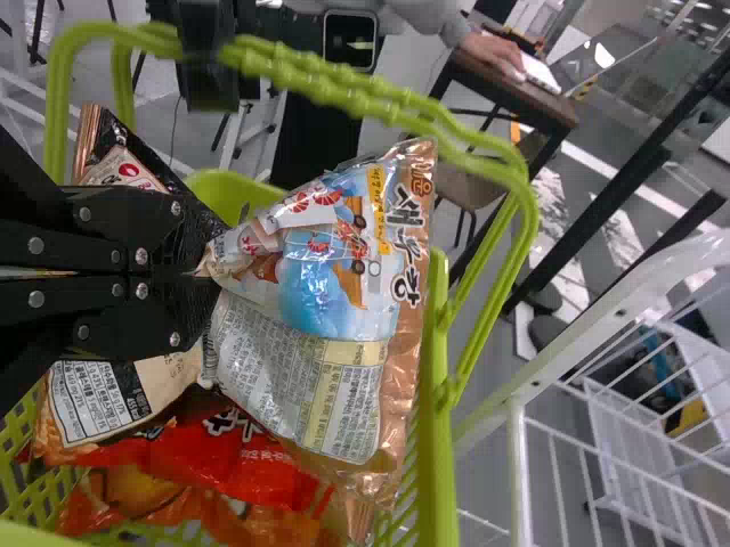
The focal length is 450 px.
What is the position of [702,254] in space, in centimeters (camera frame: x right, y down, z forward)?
(16.8, -0.8, 22.5)

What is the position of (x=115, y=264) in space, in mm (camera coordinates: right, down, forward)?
(-68, -2, 120)

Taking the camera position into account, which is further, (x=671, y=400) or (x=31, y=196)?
(x=671, y=400)

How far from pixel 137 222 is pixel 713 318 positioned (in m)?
2.32

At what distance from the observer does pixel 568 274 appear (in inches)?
103.13

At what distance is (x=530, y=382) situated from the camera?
296 millimetres

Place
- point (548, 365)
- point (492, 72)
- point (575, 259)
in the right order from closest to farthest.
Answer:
1. point (548, 365)
2. point (492, 72)
3. point (575, 259)

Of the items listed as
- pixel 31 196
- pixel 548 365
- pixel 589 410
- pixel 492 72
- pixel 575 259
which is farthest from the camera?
pixel 575 259

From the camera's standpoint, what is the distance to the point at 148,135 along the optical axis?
2.00m

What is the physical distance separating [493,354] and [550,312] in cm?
53.2

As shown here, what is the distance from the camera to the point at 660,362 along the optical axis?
2.06 meters

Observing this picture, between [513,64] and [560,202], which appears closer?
[513,64]

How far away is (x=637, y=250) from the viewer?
335.9cm

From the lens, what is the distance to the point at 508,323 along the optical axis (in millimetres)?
2034

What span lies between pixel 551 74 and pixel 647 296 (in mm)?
1327

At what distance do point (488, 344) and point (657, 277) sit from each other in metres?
1.71

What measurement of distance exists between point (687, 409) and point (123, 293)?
85.88 inches

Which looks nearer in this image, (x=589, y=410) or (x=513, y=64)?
(x=513, y=64)

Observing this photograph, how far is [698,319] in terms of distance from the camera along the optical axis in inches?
77.29

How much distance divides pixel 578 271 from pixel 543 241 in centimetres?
27.9

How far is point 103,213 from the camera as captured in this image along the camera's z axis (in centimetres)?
11.9

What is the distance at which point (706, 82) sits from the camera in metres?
1.36

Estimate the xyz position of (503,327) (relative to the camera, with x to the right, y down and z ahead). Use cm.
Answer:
(59.5, 25.4, 200.3)
